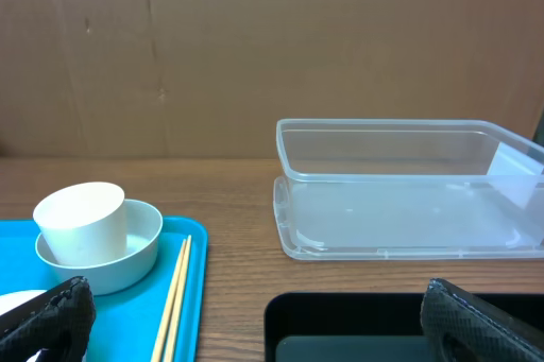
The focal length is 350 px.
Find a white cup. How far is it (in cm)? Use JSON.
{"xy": [79, 214], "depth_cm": 31.3}
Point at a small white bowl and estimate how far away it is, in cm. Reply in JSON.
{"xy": [112, 276], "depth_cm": 32.0}
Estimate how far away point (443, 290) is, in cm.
8.5
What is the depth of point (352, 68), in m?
0.57
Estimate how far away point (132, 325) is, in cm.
30.2
